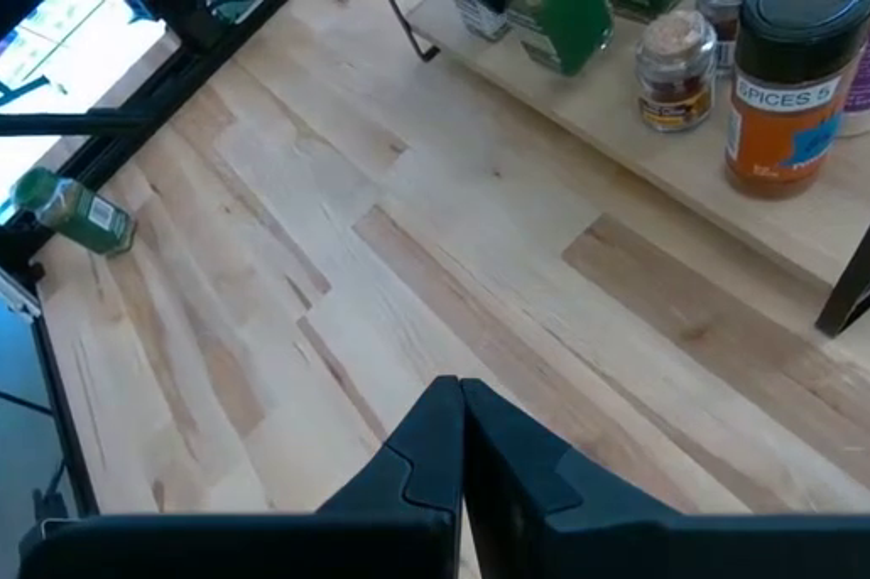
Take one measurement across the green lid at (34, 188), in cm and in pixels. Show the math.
Actual size ~ 4.5 cm
Opposite edges: (17, 206), (51, 173)
Size in pixels = sqrt((51 - 17)**2 + (206 - 173)**2) = 47 px
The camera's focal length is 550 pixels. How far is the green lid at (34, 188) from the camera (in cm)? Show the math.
Distance = focal length * actual size / size in pixels = 550 * 4.5 / 47 = 52.7 cm
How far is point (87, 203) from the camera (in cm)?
55.0
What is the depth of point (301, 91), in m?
0.579
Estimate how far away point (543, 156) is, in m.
0.412
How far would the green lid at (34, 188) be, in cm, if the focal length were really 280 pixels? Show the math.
Distance = focal length * actual size / size in pixels = 280 * 4.5 / 47 = 26.8 cm
